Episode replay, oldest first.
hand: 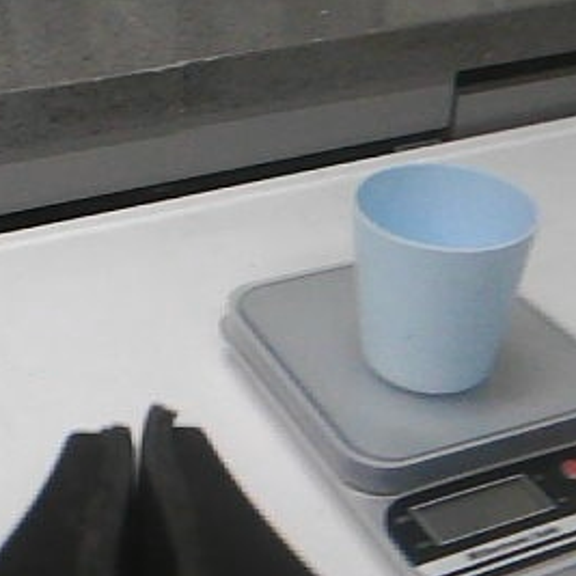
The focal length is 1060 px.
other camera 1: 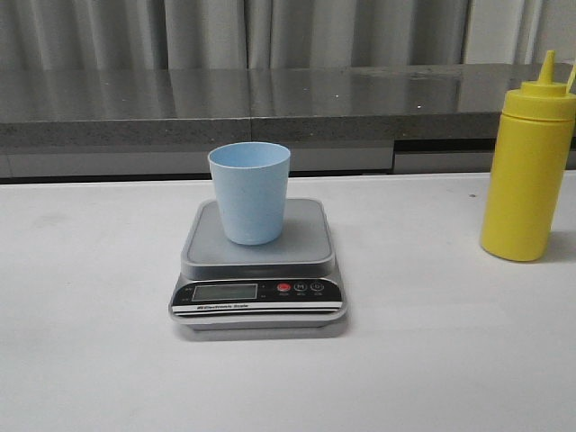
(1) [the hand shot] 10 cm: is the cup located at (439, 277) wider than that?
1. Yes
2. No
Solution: 2
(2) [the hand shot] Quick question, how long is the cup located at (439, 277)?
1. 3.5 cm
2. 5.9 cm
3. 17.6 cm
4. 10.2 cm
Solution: 4
